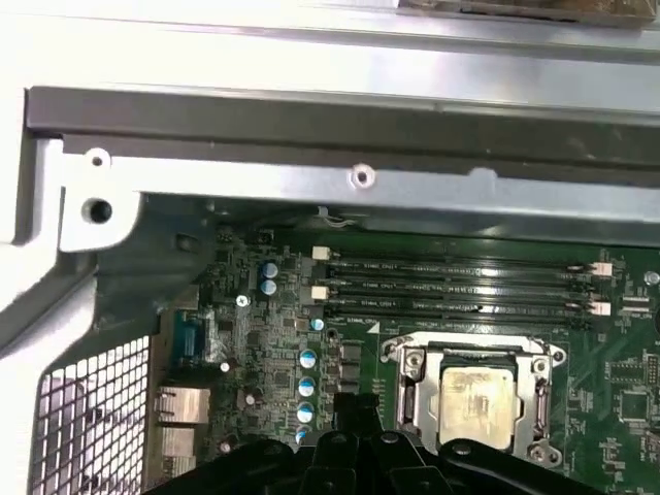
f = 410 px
[INFO] pixel column 421, row 263 or pixel column 196, row 160 in front: Pixel column 196, row 160
[INFO] pixel column 96, row 304 depth from viewpoint: 92mm
[INFO] straight-line distance pixel column 504, row 136 to pixel column 196, row 160: 58mm
[INFO] pixel column 417, row 206 / pixel column 633, row 55 distance: 280mm
[INFO] camera depth of pixel column 504, row 136: 76mm
[INFO] pixel column 417, row 206 distance from viewpoint: 78mm
